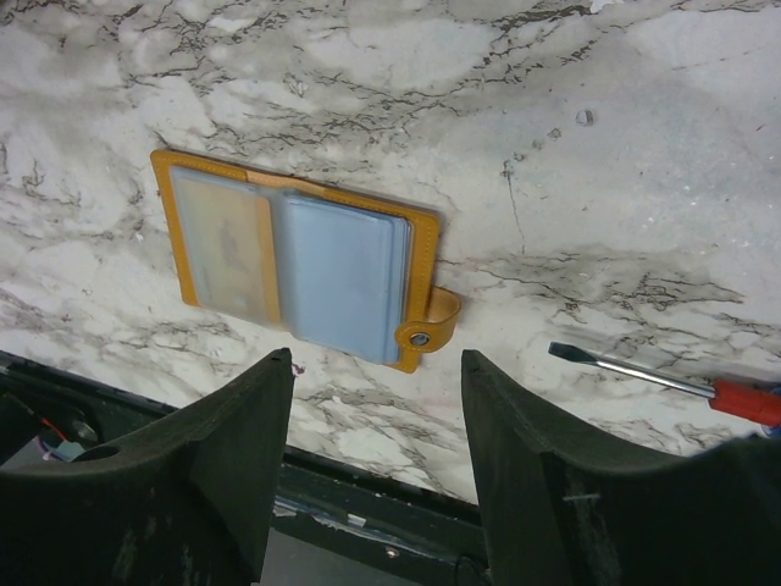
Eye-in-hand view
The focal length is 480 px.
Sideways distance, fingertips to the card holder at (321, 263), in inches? left by 1.2
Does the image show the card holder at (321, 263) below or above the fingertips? above
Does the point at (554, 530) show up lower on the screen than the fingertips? yes
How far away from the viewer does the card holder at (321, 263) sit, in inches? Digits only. 9.7
